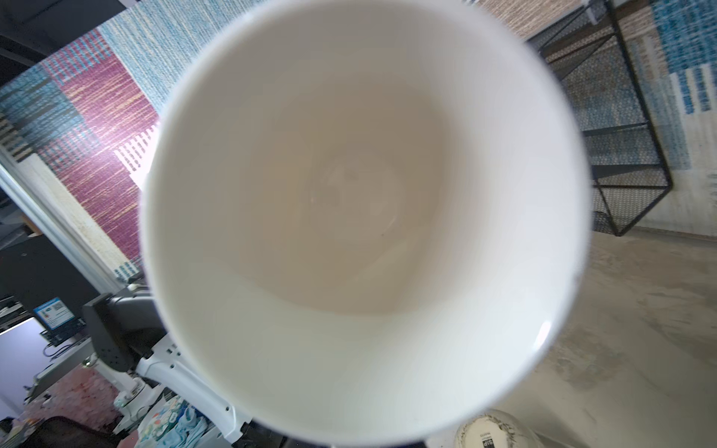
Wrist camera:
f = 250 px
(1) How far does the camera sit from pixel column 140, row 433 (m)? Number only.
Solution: 0.768
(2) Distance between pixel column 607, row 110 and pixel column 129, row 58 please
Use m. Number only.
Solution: 0.998
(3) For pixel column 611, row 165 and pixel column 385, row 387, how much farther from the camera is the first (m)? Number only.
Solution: 0.405
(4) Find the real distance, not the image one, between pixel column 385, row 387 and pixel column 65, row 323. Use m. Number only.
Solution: 1.041
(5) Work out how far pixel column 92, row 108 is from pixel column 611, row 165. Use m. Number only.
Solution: 1.117
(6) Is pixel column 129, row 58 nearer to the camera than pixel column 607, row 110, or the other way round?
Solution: pixel column 607, row 110
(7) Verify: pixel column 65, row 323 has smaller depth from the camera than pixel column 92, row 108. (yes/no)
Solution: No.
